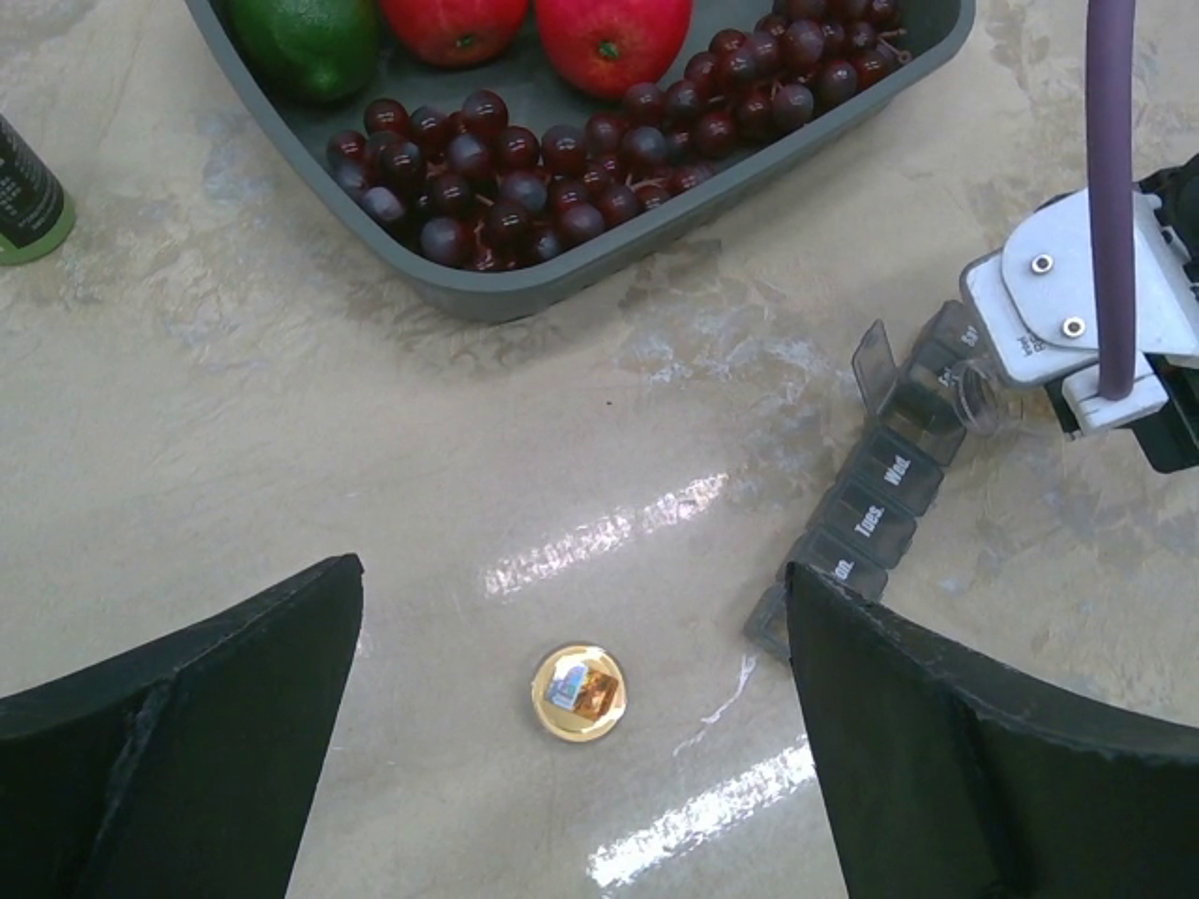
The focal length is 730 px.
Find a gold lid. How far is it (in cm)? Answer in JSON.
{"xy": [581, 701], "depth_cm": 28.6}
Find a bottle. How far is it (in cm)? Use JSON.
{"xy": [34, 205], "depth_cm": 30.6}
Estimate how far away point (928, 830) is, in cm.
8.4
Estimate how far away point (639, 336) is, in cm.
35.4
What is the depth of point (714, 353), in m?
0.357
